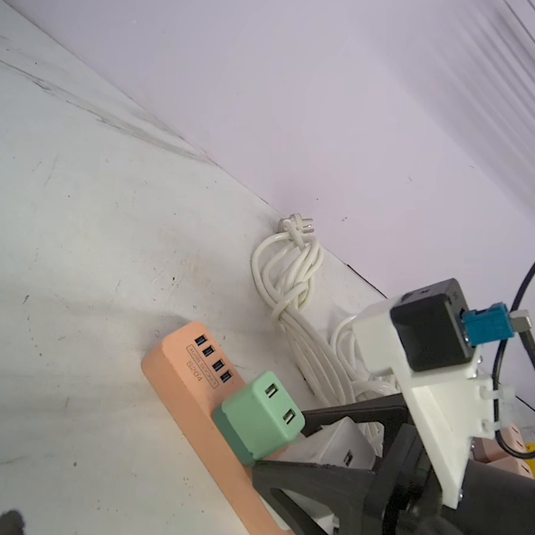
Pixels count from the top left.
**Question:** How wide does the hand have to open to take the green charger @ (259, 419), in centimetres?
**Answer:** 5.0 cm.

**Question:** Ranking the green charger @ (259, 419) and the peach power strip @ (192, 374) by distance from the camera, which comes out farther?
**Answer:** The peach power strip.

